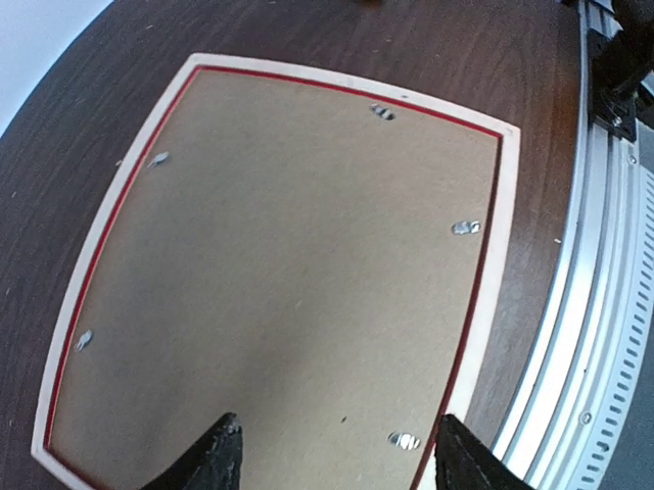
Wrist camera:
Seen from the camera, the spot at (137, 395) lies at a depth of 22 cm.
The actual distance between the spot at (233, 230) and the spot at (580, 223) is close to 30 cm.
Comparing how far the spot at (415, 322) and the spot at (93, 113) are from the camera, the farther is the spot at (93, 113).
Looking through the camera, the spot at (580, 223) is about 26 cm away.
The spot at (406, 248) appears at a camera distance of 25 cm.
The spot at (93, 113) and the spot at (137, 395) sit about 32 cm from each other.
